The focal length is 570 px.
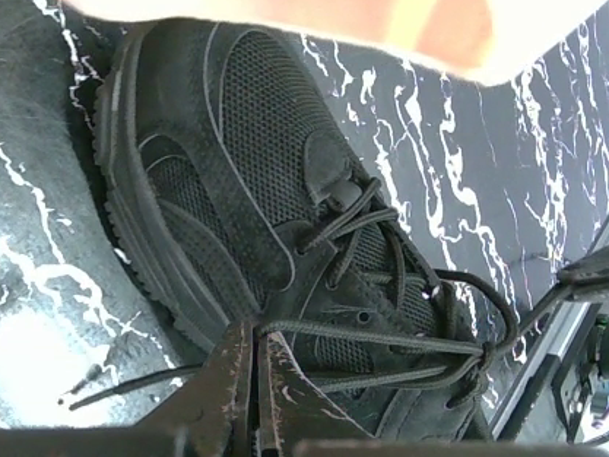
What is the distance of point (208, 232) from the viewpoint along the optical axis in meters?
0.194

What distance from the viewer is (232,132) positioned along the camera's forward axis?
184 millimetres

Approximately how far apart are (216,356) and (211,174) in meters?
0.083

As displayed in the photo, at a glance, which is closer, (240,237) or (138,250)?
(240,237)

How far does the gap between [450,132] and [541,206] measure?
0.166 metres

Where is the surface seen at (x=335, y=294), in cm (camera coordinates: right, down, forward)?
(1.0, 2.2, 19.1)

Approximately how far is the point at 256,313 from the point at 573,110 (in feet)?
1.582

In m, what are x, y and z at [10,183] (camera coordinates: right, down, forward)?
(-0.102, -0.016, 0.192)

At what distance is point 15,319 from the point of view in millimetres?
192

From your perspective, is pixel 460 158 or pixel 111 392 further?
pixel 460 158

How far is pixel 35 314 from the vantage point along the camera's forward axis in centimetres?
19.7

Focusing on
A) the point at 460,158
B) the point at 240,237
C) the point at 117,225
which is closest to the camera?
the point at 240,237

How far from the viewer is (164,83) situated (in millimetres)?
180

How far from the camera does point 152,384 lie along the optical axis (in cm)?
23.1

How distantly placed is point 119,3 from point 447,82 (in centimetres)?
35.7

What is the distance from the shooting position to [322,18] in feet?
0.215

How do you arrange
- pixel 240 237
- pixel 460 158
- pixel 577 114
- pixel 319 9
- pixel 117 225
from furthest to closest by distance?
pixel 577 114 > pixel 460 158 > pixel 117 225 > pixel 240 237 > pixel 319 9

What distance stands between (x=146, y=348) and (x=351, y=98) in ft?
0.595

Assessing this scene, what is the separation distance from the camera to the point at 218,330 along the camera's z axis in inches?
8.67

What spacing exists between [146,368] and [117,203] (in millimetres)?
71

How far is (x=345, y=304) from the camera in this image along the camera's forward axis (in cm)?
19.1

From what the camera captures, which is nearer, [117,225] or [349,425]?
[349,425]

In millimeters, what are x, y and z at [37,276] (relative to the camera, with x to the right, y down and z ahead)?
(-96, 17, 198)
